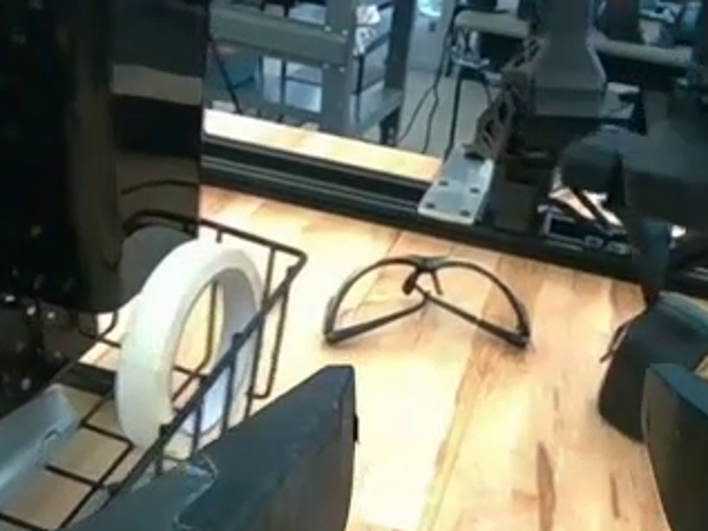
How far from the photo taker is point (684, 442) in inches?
3.43

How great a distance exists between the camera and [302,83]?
2.588 metres

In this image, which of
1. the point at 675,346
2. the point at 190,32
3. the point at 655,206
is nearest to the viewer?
the point at 190,32

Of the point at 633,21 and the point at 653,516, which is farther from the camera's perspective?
the point at 633,21

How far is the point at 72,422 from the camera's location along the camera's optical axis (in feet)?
1.178

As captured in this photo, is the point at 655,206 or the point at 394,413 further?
the point at 394,413

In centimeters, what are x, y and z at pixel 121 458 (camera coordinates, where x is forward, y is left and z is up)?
(36.4, 11.1, -9.4)

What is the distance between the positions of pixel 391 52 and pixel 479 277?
2.088 m

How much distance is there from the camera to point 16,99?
0.845ft

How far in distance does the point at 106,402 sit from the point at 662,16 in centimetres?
104.4

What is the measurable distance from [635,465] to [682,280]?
24.0 centimetres

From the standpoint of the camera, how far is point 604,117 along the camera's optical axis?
56.7 centimetres

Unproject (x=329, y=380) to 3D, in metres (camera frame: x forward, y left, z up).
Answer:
(0.098, 0.003, -0.015)

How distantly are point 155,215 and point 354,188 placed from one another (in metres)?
0.398

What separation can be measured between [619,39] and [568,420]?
81.9cm

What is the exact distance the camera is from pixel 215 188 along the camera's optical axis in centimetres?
69.7

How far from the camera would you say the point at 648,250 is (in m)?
0.431

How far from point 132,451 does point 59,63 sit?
205mm

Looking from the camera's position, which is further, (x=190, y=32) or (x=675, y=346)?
(x=675, y=346)

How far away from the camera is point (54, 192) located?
0.908 ft

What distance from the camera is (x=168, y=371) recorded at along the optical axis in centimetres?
31.5

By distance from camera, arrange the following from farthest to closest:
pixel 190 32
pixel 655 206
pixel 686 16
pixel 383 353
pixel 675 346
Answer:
pixel 686 16 > pixel 383 353 > pixel 675 346 > pixel 655 206 > pixel 190 32

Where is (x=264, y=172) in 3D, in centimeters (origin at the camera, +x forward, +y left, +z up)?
(69.8, 8.1, 8.7)
